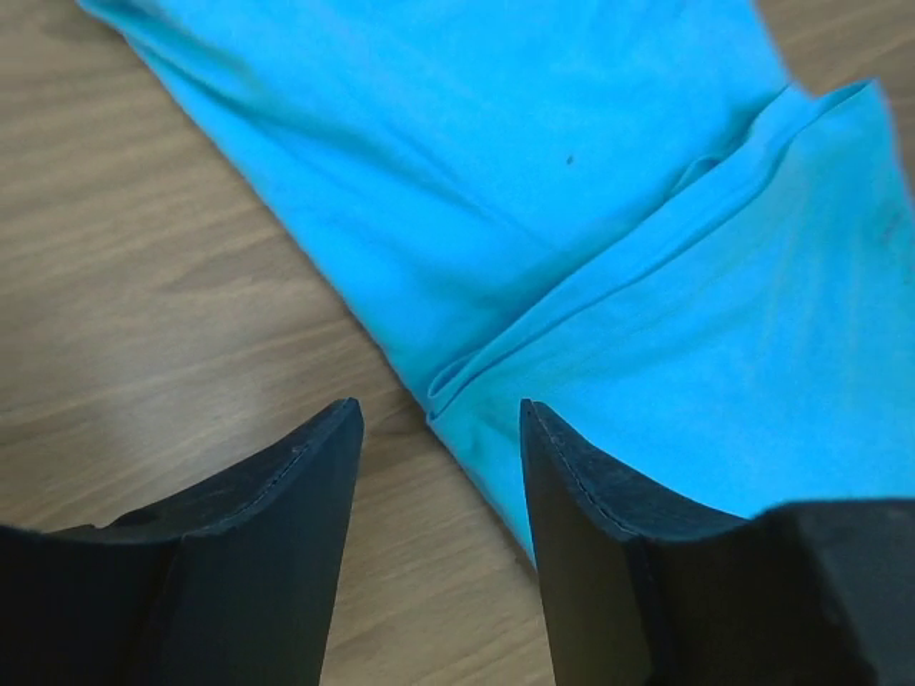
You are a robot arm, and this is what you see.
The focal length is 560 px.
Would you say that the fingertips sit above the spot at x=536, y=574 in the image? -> Yes.
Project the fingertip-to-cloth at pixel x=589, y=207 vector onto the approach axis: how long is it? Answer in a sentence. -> The forward distance from the fingertips along the gripper's axis to the cloth is 9.4 centimeters.
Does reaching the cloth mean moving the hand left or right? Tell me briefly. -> The cloth is positioned to the gripper's right.
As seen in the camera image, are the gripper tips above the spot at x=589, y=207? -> No.
